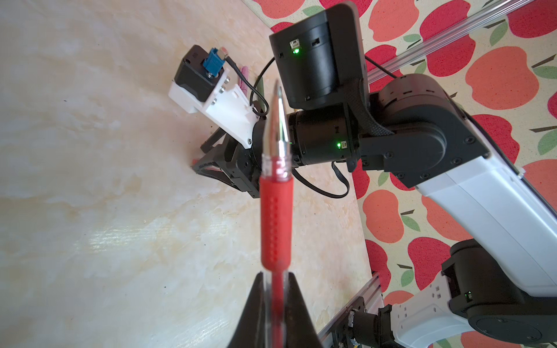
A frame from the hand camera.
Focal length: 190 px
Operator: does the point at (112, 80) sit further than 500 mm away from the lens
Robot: no
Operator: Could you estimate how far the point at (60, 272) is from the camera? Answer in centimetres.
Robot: 16.5 cm
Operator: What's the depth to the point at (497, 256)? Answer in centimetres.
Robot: 20.6 cm
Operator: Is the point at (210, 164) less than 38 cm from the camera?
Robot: yes
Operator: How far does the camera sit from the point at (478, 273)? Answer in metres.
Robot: 0.252 m
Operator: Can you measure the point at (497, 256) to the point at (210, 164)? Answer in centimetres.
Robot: 33.1 cm
